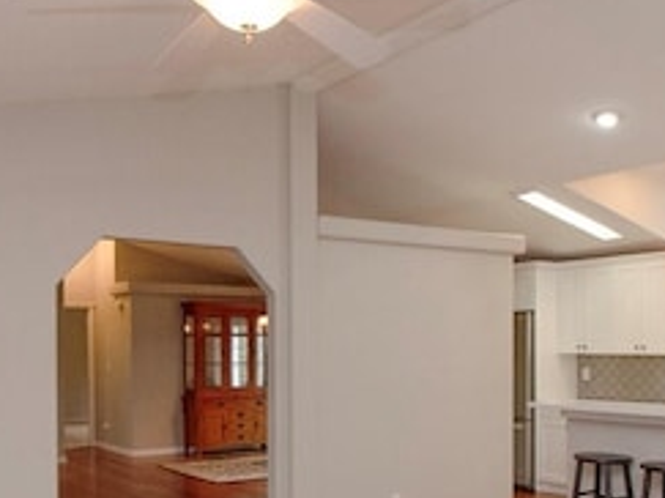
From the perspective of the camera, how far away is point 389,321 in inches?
246

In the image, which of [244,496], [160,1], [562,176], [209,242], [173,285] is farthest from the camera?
[173,285]

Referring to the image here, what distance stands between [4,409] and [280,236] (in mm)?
2199

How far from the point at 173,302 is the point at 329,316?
535 centimetres

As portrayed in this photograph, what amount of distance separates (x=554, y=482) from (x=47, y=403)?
5.08 metres

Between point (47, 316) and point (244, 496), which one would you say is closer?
point (47, 316)

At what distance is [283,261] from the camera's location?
229 inches

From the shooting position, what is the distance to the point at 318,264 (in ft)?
19.5

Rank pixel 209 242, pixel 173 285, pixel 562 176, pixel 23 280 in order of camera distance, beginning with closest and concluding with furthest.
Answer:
1. pixel 23 280
2. pixel 209 242
3. pixel 562 176
4. pixel 173 285

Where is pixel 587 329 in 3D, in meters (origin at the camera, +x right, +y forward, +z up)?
(2.39, 8.17, -0.80)

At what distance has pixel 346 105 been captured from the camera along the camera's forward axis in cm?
640

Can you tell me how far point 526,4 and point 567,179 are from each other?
213 cm

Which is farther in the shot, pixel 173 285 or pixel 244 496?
pixel 173 285

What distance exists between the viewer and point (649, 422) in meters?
5.09

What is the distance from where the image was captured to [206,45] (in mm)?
4306

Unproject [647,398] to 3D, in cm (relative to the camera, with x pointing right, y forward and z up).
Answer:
(286, 787, -140)

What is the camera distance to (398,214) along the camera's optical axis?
8146 millimetres

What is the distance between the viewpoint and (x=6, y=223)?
4.65m

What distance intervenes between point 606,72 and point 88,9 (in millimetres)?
3168

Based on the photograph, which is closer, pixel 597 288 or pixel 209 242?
pixel 209 242

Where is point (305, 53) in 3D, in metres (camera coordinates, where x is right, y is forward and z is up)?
(-0.18, 5.15, 1.13)

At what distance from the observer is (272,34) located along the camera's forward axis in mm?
4544

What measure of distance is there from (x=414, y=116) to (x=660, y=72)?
1762 mm
